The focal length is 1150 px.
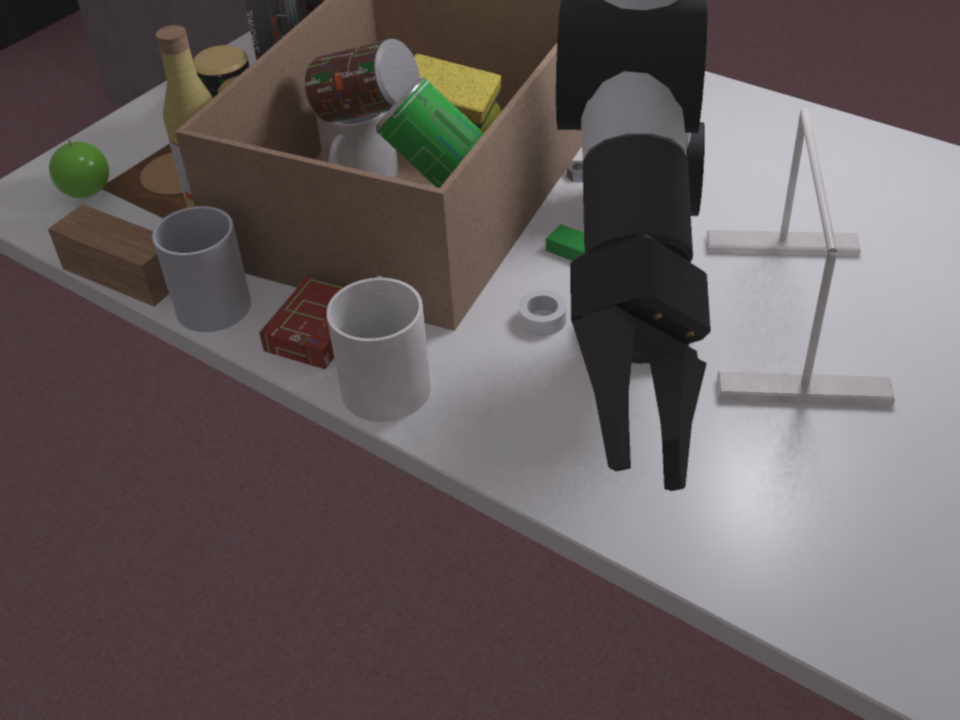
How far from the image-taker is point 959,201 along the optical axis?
1.295m

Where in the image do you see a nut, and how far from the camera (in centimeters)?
(575, 171), 134.9 centimeters

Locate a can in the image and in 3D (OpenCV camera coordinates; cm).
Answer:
(359, 80), at (-12.8, -29.6, 122.2)

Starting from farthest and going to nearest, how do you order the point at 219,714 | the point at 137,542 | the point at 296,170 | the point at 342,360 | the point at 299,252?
the point at 137,542
the point at 219,714
the point at 299,252
the point at 296,170
the point at 342,360

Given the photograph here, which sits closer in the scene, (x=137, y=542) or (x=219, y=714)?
(x=219, y=714)

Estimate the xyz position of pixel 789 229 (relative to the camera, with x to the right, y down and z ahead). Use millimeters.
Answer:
(341, -144, 1273)

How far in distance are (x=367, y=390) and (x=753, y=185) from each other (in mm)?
551

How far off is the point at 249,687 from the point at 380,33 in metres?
0.978

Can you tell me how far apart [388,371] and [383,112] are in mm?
350

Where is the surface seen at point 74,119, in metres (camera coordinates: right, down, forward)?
(-1.042, -0.618, 2.968)

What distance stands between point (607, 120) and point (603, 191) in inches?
1.87

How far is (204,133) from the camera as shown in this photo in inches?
47.00

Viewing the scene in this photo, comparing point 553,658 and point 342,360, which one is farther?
point 553,658

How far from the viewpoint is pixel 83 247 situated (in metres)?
1.228

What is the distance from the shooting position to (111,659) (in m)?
1.795

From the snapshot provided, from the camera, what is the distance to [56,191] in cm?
139.3

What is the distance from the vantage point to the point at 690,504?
3.282 feet

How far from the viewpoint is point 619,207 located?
0.669m

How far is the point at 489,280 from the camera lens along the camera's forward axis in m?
1.233
